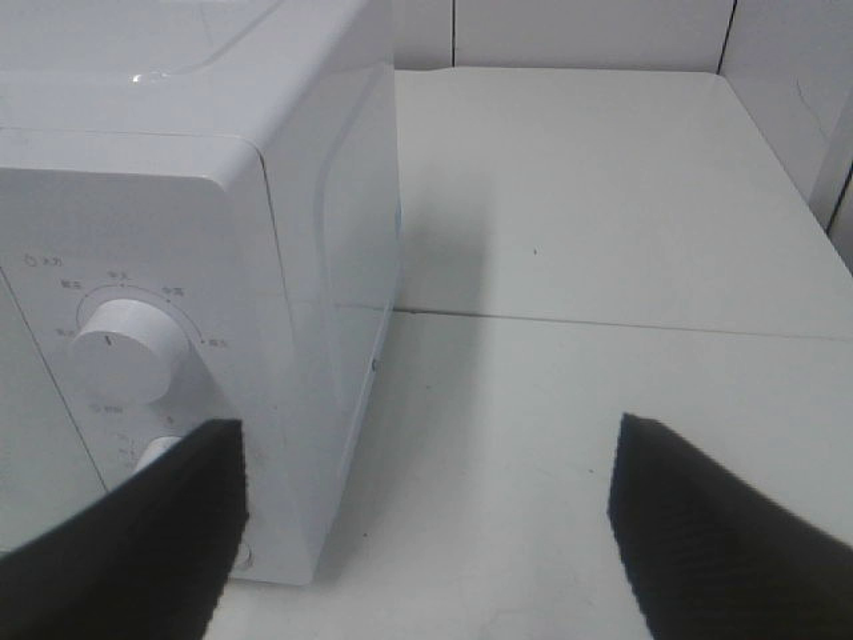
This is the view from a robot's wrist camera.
Query: Work out how far left or right the microwave at column 199, row 202 is from the claw. Roughly is fine.
Result: 7 cm left.
Query: Give the along-axis distance from the fingertip plane to the microwave at column 199, row 202. Roughly is fine.
Result: 12 cm.
Query: In the gripper frame, where vertically is the microwave at column 199, row 202 compared with the gripper's line of pointing? Roughly is fine.
Result: 2 cm up.
